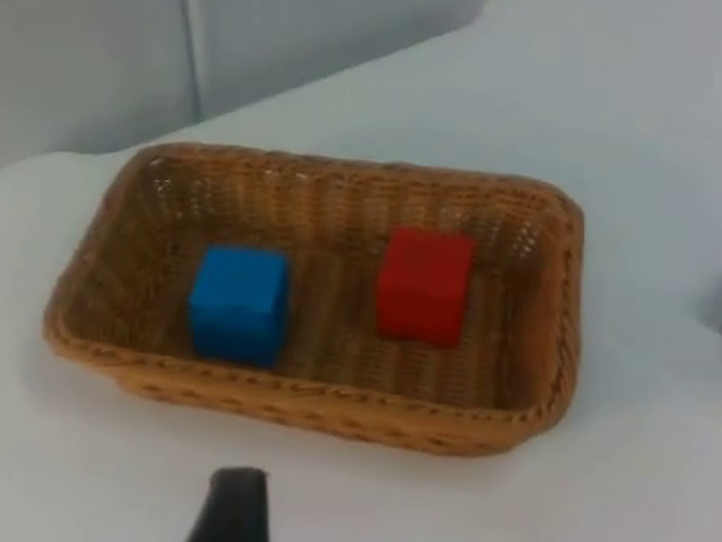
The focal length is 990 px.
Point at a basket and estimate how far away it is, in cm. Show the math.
Location: (318, 414)
Opposite edges: (66, 268), (580, 327)
Size in pixels = √((580 − 66)² + (327 − 268)²) = 517 px
Actual size ≈ 29.4 cm
Distance from the camera = focal length × actual size ÷ size in pixels = 990 × 29.4 ÷ 517 = 56.3 cm
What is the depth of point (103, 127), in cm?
79.4
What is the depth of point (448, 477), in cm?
55.1
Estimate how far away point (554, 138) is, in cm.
75.0
